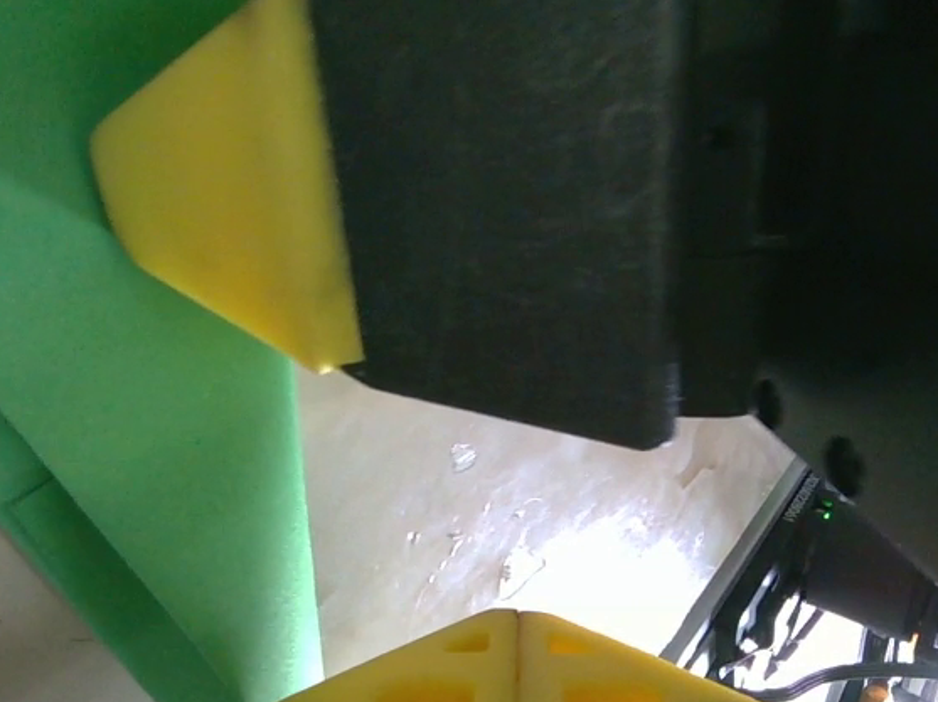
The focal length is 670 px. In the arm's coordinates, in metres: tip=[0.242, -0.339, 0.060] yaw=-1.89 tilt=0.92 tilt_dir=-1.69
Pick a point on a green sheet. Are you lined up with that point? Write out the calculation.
Green sheet: at (143, 463)
Going straight down, the gripper lands at: (325, 548)
Offset right in the picture ~ -0.028 m
Offset up in the picture ~ 0.025 m
Picture right, in the arm's axes = (cos(yaw), sin(yaw)) = (cos(-1.89), sin(-1.89)) = (-0.314, -0.949)
Picture up, in the arm's axes = (-sin(yaw), cos(yaw)) = (0.949, -0.314)
Move = offset right * picture right + offset up * picture up = -0.028 * (-0.314, -0.949) + 0.025 * (0.949, -0.314) = (0.033, 0.019) m
Target = tip + move = (0.242, -0.339) + (0.033, 0.019) = (0.275, -0.320) m
Distance to move = sqrt(0.033**2 + 0.019**2) = 0.038 m
Lined up (within 0.02 m)? 0.038 >= 0.02, so no
